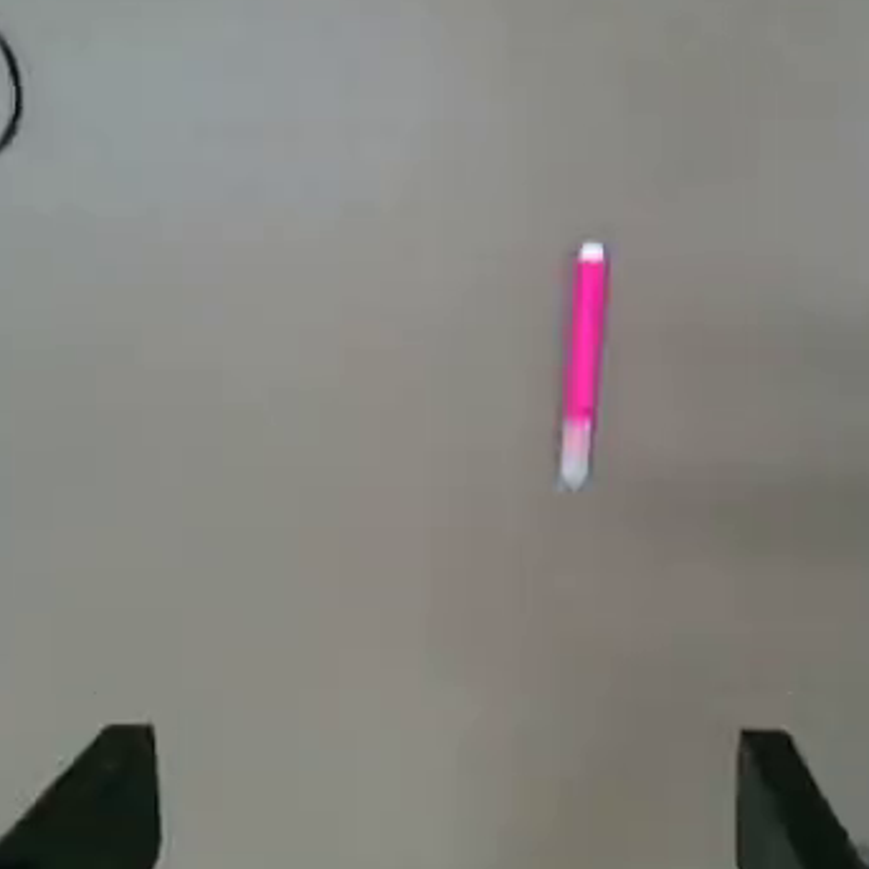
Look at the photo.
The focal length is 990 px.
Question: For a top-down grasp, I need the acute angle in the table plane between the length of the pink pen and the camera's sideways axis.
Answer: 87 deg

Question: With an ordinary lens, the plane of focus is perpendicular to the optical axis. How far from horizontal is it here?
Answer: 15 deg

